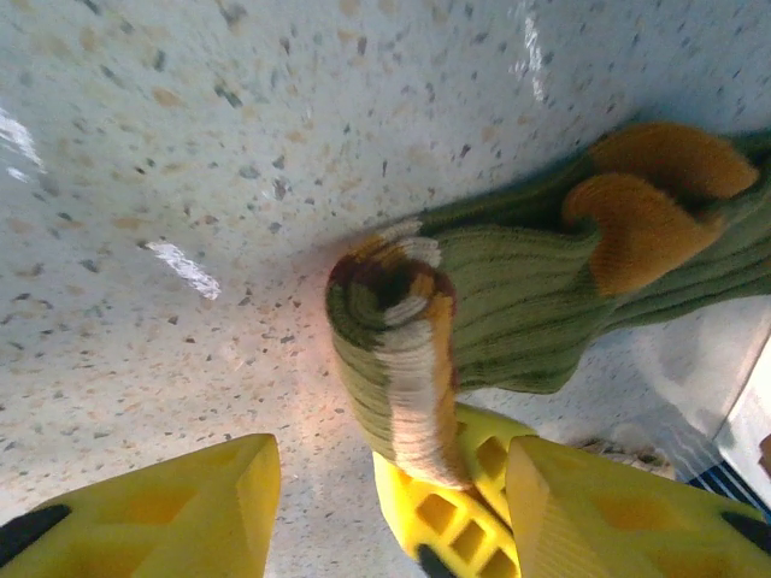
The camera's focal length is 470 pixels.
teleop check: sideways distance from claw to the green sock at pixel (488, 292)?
Maybe 2.8 centimeters right.

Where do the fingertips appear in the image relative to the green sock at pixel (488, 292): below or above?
In the image, the fingertips are below the green sock at pixel (488, 292).

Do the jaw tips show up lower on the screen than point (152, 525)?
No.

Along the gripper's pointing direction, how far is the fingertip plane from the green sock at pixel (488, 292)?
Around 5.5 centimeters to go.

